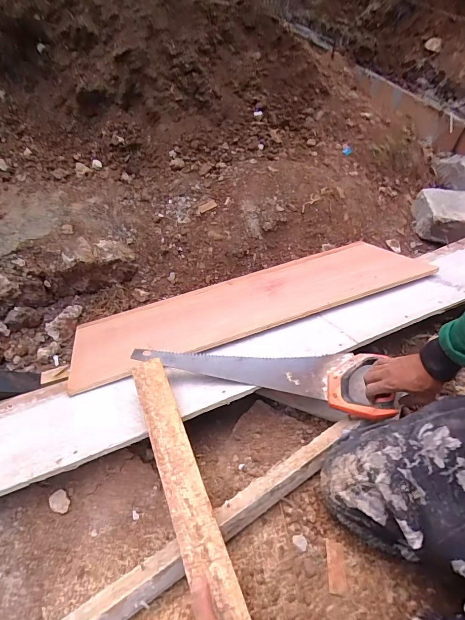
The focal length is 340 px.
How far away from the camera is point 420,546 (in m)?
0.43

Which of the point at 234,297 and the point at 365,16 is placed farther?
the point at 365,16

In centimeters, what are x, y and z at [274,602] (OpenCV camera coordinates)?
(6.0, 41.7, 48.6)

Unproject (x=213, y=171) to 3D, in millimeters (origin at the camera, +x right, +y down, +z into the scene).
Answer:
(-66, -493, 1217)

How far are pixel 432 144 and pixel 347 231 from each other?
103.1cm

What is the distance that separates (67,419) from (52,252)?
489 mm

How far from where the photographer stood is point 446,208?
1.16 m

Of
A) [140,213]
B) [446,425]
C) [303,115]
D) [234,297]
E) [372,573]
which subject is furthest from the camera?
[303,115]

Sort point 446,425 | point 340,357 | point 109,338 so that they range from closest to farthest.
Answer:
point 446,425 → point 340,357 → point 109,338

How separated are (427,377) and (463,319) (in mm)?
111

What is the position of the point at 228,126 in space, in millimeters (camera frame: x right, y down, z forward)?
(-14, -717, 1334)

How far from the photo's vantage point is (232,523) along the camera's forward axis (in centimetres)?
52.8

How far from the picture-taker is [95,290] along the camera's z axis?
39.12 inches

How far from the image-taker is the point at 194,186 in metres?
1.17

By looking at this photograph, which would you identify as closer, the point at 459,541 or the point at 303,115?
the point at 459,541

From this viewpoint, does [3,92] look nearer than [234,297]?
No

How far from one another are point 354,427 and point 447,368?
185mm

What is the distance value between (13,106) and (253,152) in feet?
2.81

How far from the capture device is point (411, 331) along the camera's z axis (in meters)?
0.85

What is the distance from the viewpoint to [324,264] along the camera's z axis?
1.01 metres

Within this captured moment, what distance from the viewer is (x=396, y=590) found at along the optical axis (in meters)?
0.50

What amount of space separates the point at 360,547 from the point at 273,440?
21.8cm

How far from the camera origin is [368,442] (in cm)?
52.4
